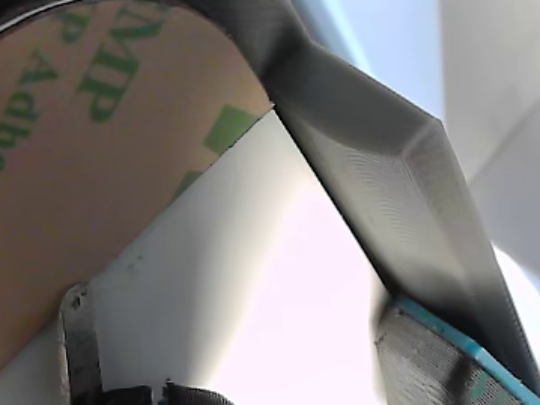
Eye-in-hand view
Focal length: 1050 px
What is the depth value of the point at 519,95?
around 33.6 cm
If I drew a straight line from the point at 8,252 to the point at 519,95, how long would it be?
around 26.1 cm
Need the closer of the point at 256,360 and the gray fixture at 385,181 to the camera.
the gray fixture at 385,181
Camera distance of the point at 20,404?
around 11.7 cm
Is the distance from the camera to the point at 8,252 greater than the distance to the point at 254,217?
no
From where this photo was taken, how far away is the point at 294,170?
around 12.6 cm
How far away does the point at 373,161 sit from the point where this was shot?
around 11.6 cm
